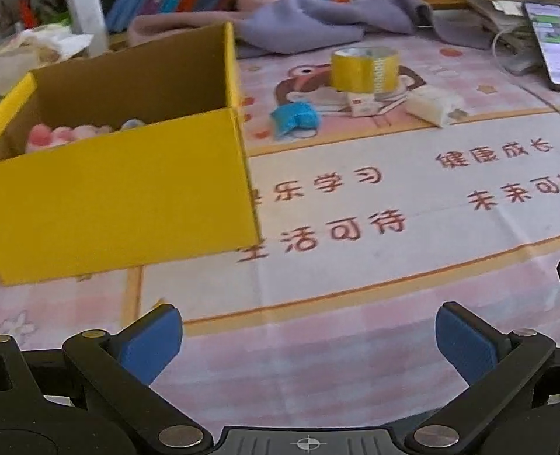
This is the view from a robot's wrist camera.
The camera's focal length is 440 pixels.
Q1. Can you tell how far the spot at pixel (256, 158) is from the camera, in centimeters? A rough figure will do. Reply in plain English.
A1. It's 42 centimetres away.

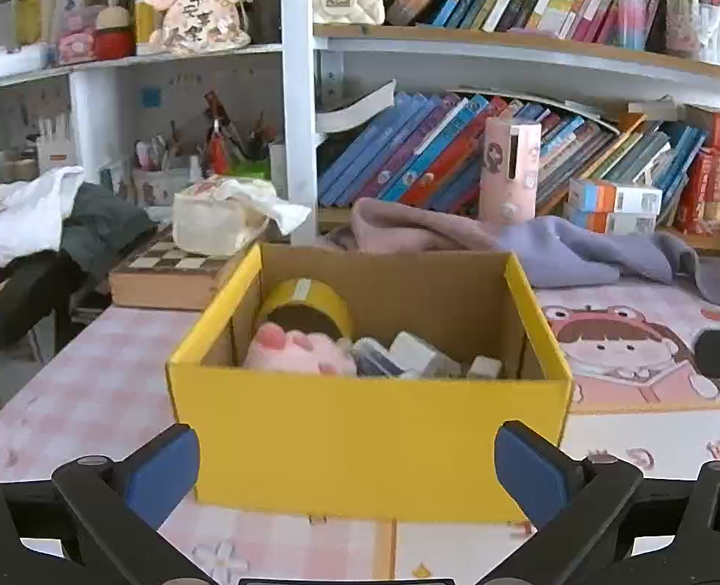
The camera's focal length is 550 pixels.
Q2. Can you tell how far the spot at pixel (643, 506) is from the camera, in centimeters? A rough figure will do. Reply in plain English.
A2. It's 8 centimetres away.

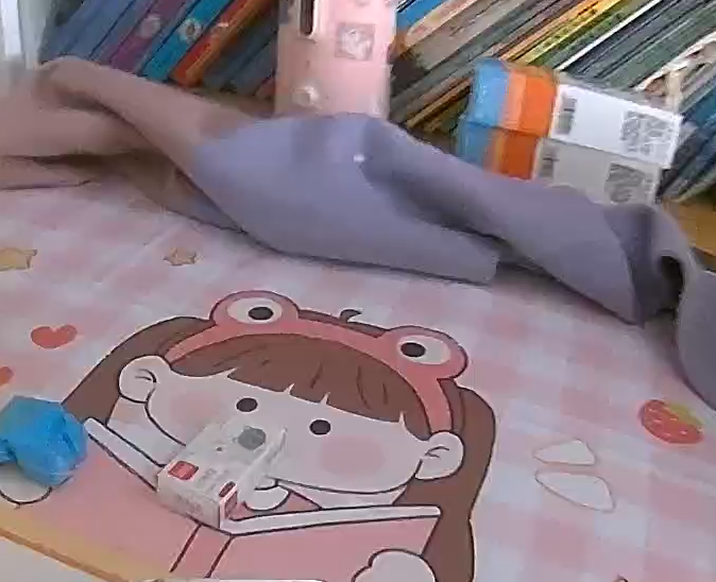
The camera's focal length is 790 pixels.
Q3. Can you tell how far the spot at pixel (493, 555) is from the camera, in centimeters? A rough figure will do. Reply in plain English.
A3. It's 30 centimetres away.

